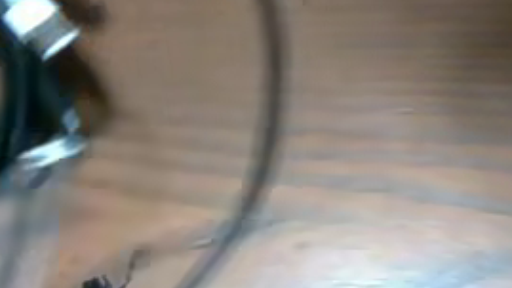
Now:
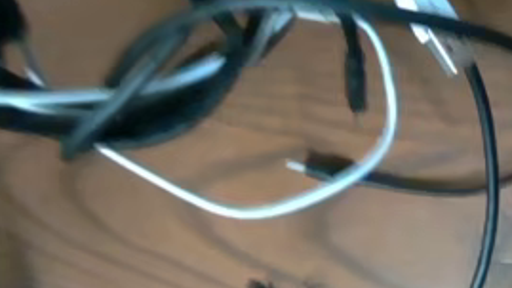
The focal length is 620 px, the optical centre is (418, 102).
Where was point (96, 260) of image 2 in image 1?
out of view
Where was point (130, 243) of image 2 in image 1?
out of view
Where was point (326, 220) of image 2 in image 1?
out of view
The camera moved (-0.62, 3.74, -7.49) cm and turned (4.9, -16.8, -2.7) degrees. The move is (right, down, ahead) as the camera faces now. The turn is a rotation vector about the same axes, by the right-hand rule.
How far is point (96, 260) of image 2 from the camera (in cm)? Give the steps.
Match in image 1: out of view, so can't triangulate
Estimated depth ≈ 39.6 cm
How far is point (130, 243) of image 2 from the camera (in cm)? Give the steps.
Match in image 1: out of view, so can't triangulate
Estimated depth ≈ 38.6 cm
